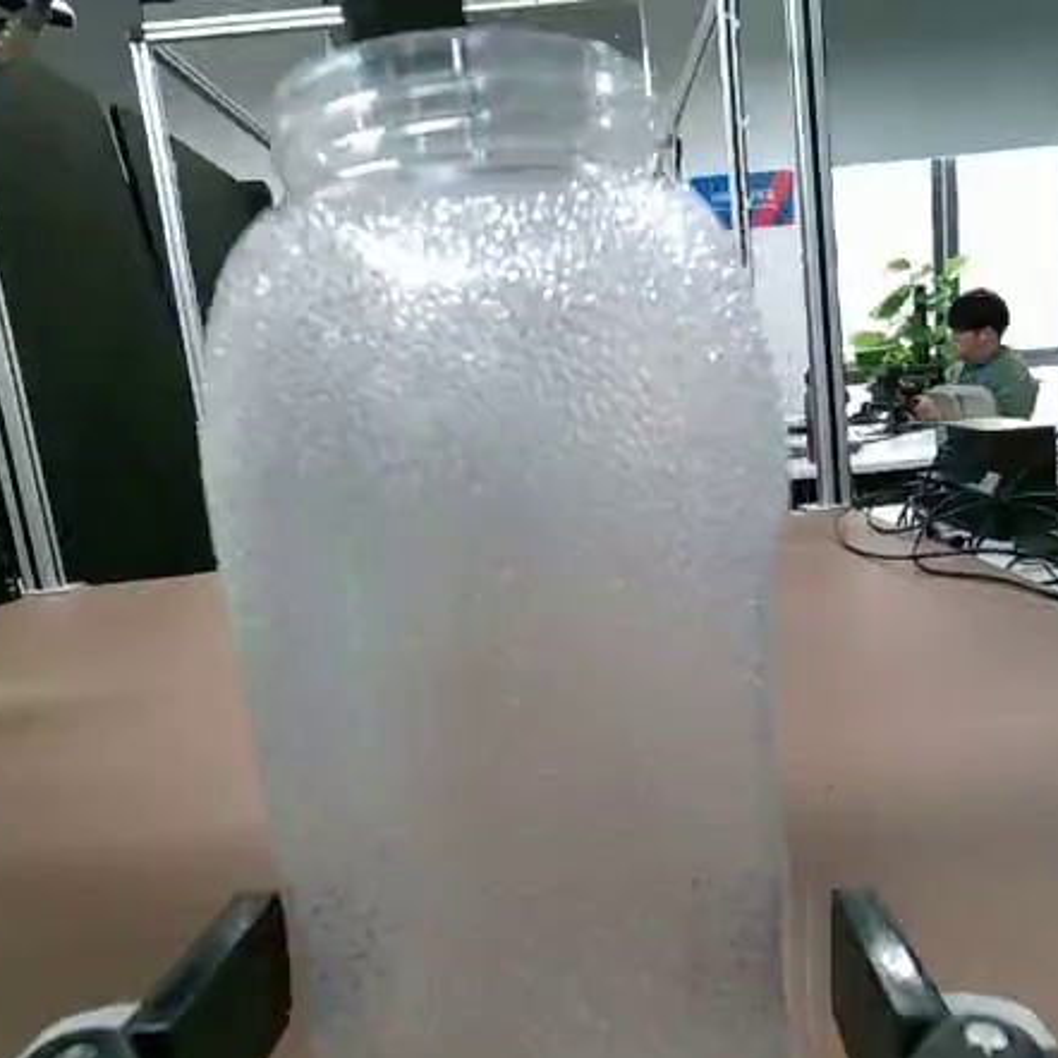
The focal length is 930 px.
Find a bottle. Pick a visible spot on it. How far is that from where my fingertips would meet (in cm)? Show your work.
Where the fingertips would meet: pixel (567, 903), depth ≈ 15.6 cm
Bottle: pixel (520, 599), depth ≈ 11.3 cm
Forward = object depth - fingertip depth = 11.3 - 15.6 = -4.3 cm
Right of the fingertips ≈ -0.3 cm
Down from the fingertips ≈ -5.2 cm
Distance = sqrt(forward^2 + right^2 + down^2) = sqrt((-4.3)^2 + (-0.3)^2 + (-5.2)^2) = 6.8 cm
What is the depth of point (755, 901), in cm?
13.5
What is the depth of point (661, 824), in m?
0.124
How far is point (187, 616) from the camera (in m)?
1.043
